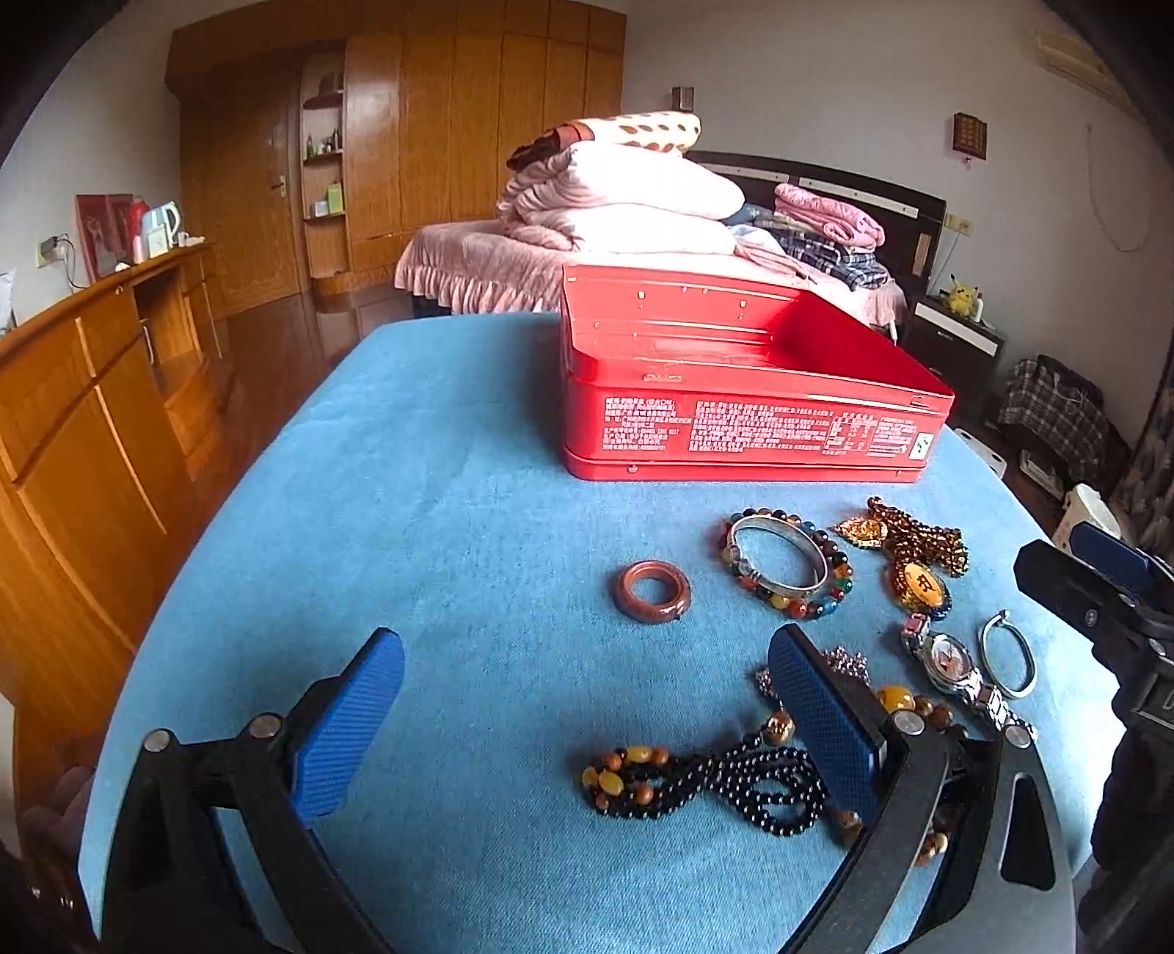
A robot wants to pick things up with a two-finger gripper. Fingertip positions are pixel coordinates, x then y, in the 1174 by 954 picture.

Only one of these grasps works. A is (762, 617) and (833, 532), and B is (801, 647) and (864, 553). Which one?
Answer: A

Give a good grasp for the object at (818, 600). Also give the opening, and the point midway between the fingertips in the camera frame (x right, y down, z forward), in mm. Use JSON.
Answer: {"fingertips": [[762, 612], [820, 526]], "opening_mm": 71, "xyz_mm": [94, 29, 187]}

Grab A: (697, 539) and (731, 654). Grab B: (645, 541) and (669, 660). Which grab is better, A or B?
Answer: B

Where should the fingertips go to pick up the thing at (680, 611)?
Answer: [[591, 579], [714, 608]]

